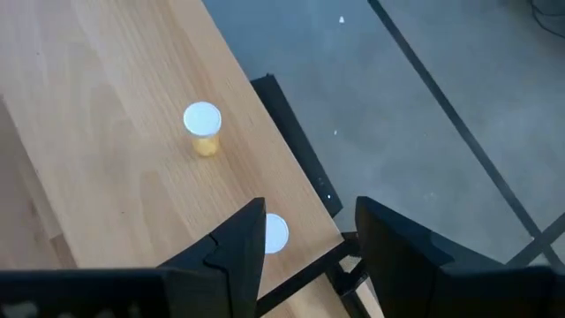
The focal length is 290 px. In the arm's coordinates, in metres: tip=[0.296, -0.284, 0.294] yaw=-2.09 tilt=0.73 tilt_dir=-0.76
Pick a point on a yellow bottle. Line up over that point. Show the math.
Yellow bottle: at (204, 130)
Going straight down, the gripper lands at: (274, 230)
Error right in the image ≈ -0.053 m
Error up in the image ≈ 0.069 m
Image right, in the arm's axes = (cos(yaw), sin(yaw)) = (cos(-2.09), sin(-2.09)) = (-0.496, -0.868)
Image up, in the arm's axes = (-sin(yaw), cos(yaw)) = (0.868, -0.496)
Move = error right × image right + error up × image up = -0.053 × (-0.496, -0.868) + 0.069 × (0.868, -0.496) = (0.086, 0.012) m
New position = tip + move = (0.296, -0.284) + (0.086, 0.012) = (0.382, -0.272) m
Length of the move = √(0.086² + 0.012²) = 0.087 m
Already lined up (within 0.02 m)? 0.087 ≥ 0.02, so no
